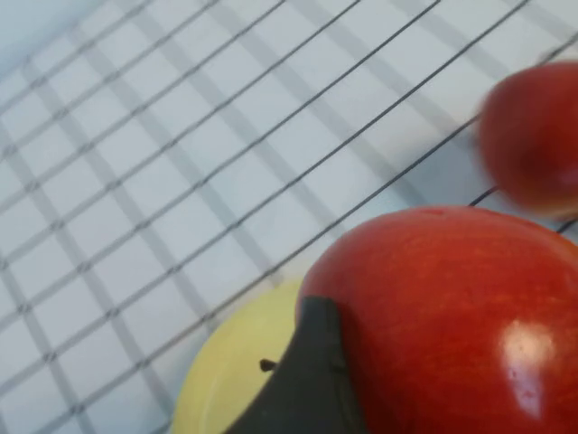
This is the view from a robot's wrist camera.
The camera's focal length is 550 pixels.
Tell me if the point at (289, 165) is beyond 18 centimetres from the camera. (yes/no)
Yes

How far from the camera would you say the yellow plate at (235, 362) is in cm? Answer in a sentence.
From where the picture was taken, the yellow plate at (235, 362) is about 30.2 centimetres away.

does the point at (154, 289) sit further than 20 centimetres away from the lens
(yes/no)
Yes

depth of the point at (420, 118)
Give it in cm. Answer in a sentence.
The camera sees the point at (420, 118) at a depth of 33.4 centimetres.

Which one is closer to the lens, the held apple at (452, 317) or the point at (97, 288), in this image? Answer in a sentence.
Of the two, the held apple at (452, 317) and the point at (97, 288), the one nearest the camera is the held apple at (452, 317).

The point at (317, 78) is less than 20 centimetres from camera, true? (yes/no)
No

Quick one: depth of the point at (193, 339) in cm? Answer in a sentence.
The point at (193, 339) lies at roughly 32.0 centimetres from the camera.

